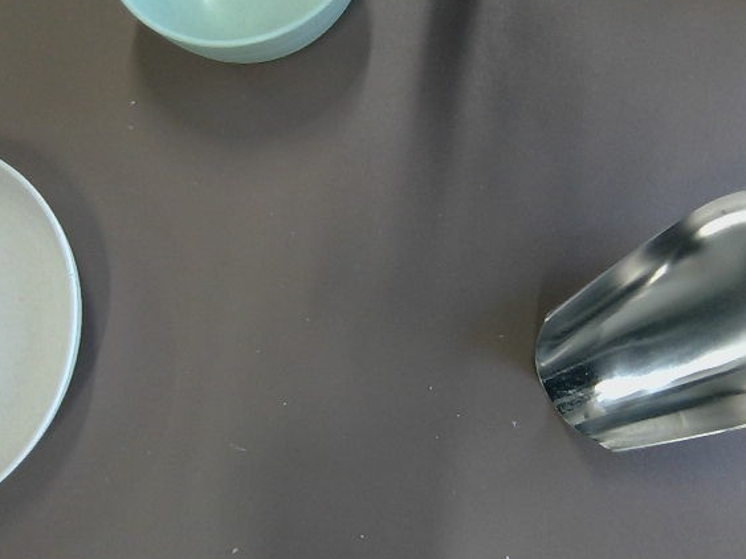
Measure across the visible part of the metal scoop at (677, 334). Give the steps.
Actual span: about 9.3 cm
Opposite edges: (658, 236), (698, 436)
Span in the image = sqrt((698 - 658)^2 + (436 - 236)^2) = 204 px
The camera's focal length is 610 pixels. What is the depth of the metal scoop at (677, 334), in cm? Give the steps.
Depth = focal length * actual span / span in the image = 610 * 9.3 / 204 = 27.8 cm
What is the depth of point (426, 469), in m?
0.298
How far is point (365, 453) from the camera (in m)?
0.303
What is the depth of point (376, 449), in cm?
30.2
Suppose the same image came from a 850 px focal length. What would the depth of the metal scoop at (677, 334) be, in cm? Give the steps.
Depth = focal length * actual span / span in the image = 850 * 9.3 / 204 = 38.8 cm
